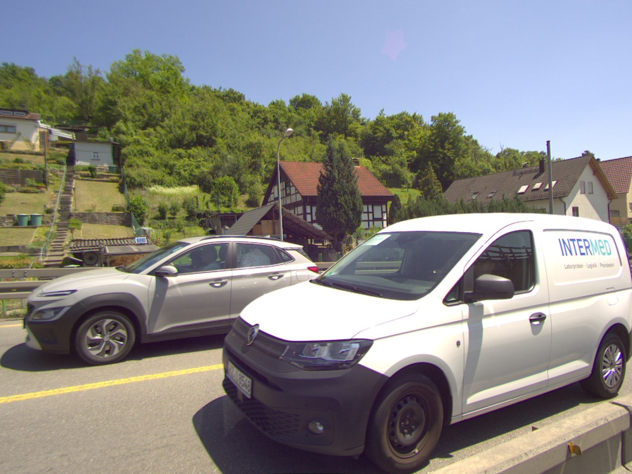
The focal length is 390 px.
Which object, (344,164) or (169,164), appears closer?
(344,164)

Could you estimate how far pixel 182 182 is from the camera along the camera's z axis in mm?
48317

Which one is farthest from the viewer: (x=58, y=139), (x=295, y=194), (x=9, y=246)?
(x=58, y=139)

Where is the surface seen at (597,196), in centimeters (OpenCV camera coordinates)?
(3367, -472, 4691)

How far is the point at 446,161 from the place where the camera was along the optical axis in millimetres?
72260

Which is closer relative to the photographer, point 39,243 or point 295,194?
point 39,243

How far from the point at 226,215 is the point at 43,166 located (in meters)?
21.0

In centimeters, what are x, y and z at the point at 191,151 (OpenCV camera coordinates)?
(-1656, -1096, 5158)

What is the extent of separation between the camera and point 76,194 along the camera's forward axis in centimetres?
3859

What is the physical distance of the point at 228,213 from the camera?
34369 millimetres

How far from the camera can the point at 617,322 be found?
404cm

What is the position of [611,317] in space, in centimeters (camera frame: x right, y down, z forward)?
(298, 78, 393)

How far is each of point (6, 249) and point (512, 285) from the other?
28.1 meters

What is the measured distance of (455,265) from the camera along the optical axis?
520cm

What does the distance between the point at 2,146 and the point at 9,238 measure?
104 feet

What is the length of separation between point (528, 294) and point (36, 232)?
106ft

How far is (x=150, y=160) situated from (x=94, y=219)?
713 inches

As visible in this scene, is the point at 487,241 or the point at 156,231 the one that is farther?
the point at 156,231

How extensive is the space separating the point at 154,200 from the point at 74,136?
1918 cm

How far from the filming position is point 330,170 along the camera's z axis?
2821 centimetres

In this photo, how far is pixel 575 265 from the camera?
3.97 meters

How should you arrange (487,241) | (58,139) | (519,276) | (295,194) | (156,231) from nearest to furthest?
(519,276) < (487,241) < (156,231) < (295,194) < (58,139)

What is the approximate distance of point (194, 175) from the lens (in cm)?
4926
